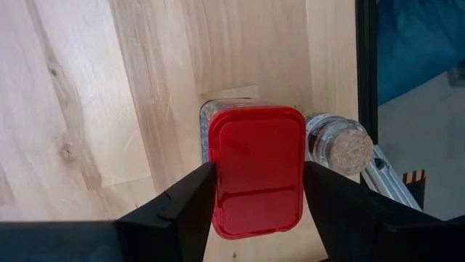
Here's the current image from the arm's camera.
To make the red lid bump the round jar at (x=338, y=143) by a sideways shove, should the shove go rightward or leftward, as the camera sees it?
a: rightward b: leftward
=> a
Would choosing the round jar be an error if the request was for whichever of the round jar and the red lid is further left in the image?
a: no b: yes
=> b
